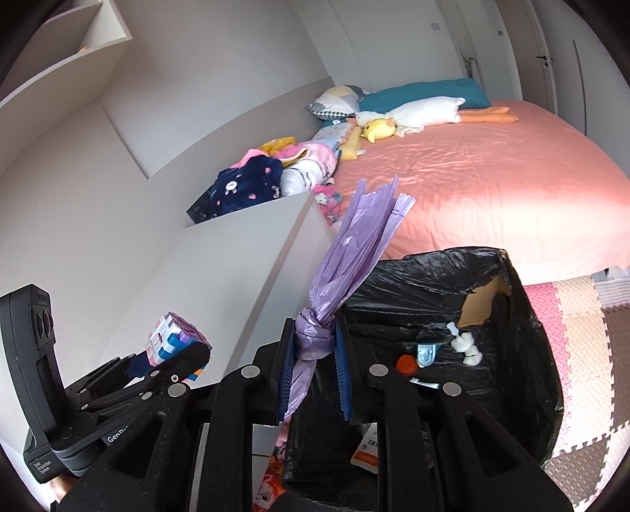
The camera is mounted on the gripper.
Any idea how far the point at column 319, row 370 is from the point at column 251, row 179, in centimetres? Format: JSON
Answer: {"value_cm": 58.0}
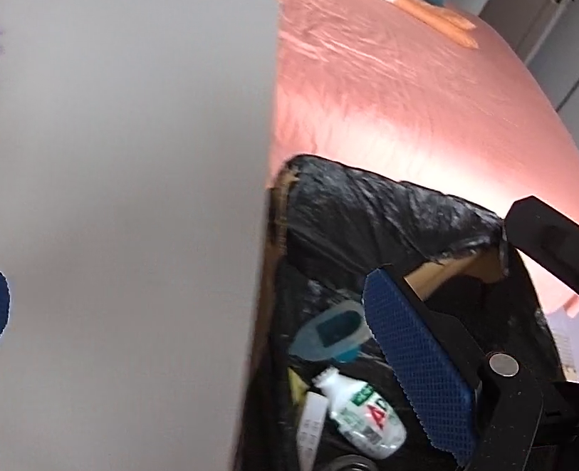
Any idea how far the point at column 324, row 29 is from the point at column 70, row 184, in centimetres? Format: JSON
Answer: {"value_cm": 107.0}
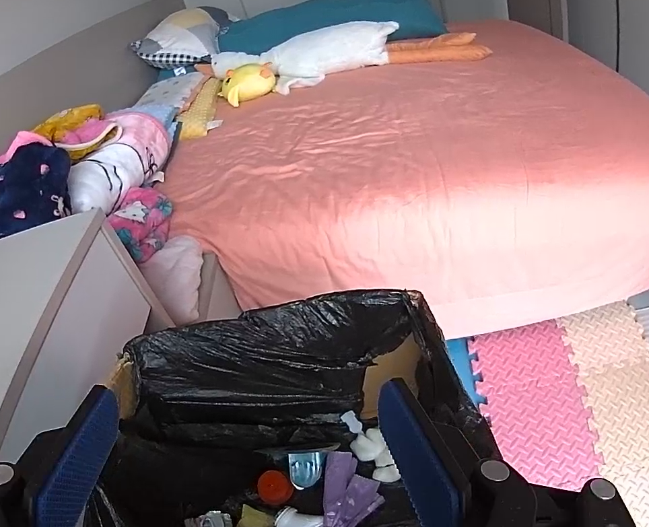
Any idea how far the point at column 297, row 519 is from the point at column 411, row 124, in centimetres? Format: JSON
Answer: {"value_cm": 95.7}
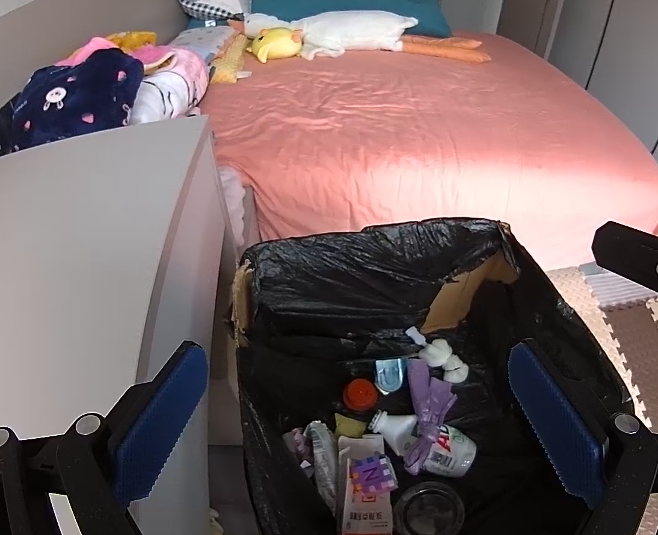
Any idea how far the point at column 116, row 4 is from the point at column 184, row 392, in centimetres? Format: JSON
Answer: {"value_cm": 130.5}
